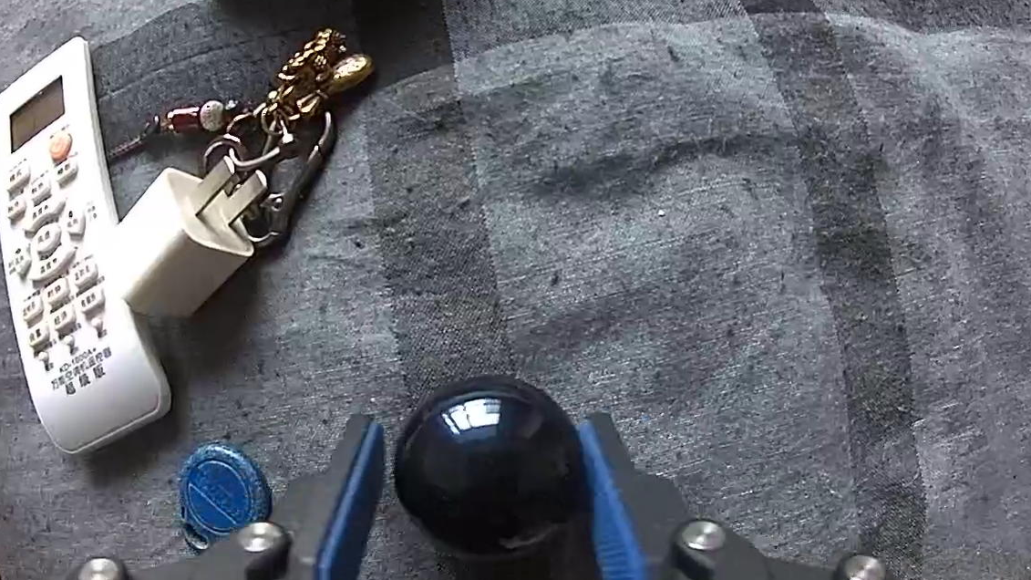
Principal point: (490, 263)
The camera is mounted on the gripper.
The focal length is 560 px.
Query: Estimate the camera-relative 3D coordinates of the glossy dark ball. Units: m. Axes: x forward, y right, z down.
Result: 0.100, 0.001, 0.032
Query: Tell me the coordinates of the white remote in the camera's frame of reference, where the axes are x forward, y right, z down, in m.
Result: 0.125, -0.106, 0.025
